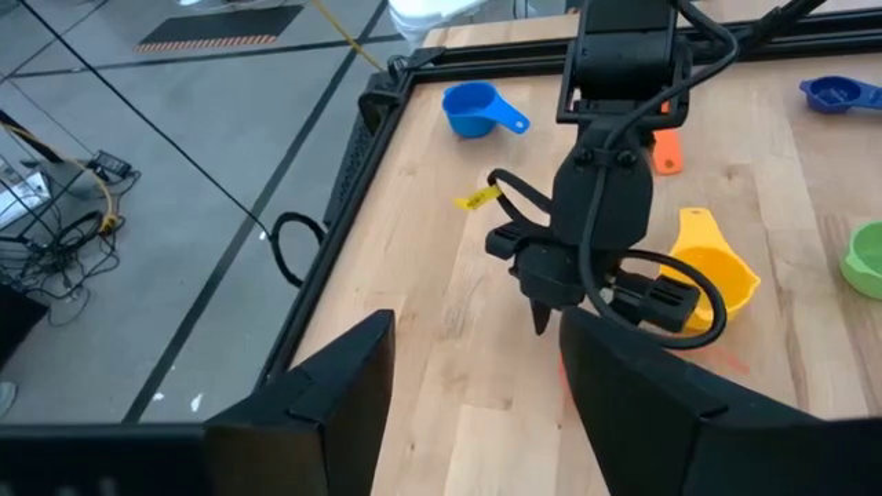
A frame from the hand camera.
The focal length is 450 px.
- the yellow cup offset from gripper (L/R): 0.225 m right.
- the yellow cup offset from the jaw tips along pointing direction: 0.285 m.
